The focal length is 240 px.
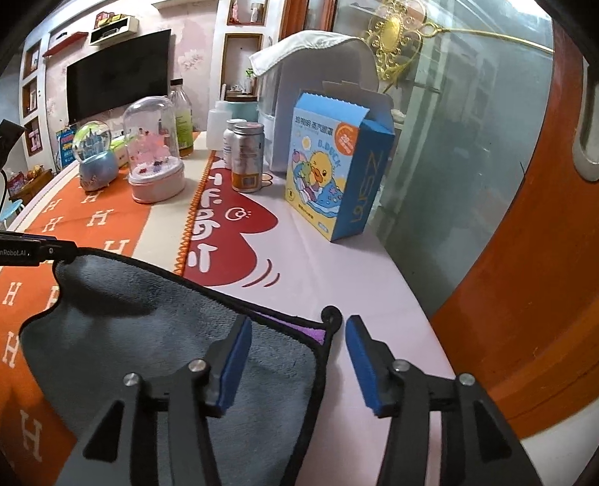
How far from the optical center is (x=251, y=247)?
281 millimetres

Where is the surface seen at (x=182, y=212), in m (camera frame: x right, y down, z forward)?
(-0.176, -0.048, 0.320)

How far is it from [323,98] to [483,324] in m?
0.31

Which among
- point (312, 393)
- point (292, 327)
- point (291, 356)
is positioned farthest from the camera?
point (292, 327)

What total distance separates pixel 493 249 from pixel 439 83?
0.39m

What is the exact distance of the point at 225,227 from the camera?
305mm

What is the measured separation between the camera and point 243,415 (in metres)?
0.12

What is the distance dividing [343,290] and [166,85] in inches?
82.40

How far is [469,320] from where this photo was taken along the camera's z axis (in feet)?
0.63

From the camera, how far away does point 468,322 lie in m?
0.19

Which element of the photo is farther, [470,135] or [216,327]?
[470,135]

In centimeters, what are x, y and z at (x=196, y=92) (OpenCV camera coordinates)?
(-84.9, -127.7, 152.0)

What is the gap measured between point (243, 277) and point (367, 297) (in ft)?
0.45

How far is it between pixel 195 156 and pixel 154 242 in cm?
33.1

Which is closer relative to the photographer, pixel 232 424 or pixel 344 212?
pixel 232 424

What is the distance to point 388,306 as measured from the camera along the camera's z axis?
236 mm

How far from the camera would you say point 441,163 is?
374 millimetres

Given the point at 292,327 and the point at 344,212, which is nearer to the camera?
the point at 292,327

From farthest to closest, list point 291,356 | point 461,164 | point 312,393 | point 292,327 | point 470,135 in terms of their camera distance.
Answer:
point 461,164
point 470,135
point 292,327
point 291,356
point 312,393

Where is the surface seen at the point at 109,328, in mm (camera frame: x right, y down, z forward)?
(-177, 75, 153)

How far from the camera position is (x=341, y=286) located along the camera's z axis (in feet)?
0.83

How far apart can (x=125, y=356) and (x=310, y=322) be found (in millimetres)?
168

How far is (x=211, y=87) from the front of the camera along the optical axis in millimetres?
1473
